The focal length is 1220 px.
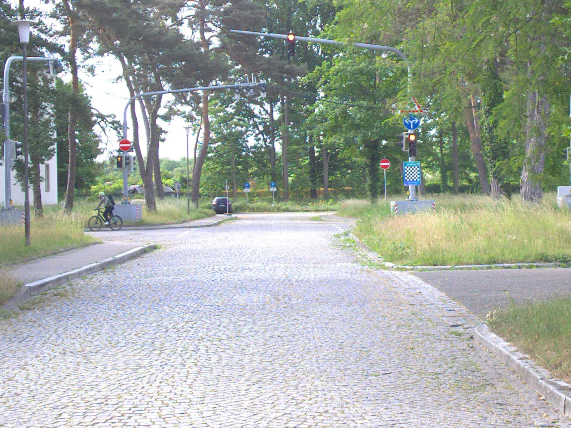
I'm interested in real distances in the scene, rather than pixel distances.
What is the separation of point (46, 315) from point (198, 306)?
1.99 m

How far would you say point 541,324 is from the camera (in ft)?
39.1

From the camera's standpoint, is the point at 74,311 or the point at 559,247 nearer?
the point at 74,311

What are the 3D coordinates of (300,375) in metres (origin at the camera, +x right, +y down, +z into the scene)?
(0.12, 1.34, 10.16)

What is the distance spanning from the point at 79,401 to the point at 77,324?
5.75 m

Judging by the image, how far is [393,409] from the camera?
8.59m

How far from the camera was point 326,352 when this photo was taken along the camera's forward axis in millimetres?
11528

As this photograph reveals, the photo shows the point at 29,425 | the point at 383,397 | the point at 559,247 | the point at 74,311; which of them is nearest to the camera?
the point at 29,425

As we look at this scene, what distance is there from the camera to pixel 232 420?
8.05 m

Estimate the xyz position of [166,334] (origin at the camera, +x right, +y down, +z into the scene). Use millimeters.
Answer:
(-1278, 1294, 13200)

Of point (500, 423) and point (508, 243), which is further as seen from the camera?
point (508, 243)

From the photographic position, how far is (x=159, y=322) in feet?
46.7

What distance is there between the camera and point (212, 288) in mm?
19213

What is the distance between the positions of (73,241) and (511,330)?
845 inches

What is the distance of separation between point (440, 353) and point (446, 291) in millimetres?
7180

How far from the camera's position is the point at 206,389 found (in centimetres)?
946

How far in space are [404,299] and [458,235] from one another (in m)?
11.2

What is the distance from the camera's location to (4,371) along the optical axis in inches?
424

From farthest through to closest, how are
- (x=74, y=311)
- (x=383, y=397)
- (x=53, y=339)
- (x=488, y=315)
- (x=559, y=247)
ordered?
(x=559, y=247), (x=74, y=311), (x=488, y=315), (x=53, y=339), (x=383, y=397)

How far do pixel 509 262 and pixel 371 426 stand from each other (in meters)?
16.5

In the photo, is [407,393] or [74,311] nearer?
[407,393]

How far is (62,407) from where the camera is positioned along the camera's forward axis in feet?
28.8

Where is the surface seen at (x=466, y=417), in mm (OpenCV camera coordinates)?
(1263, 1412, 8522)
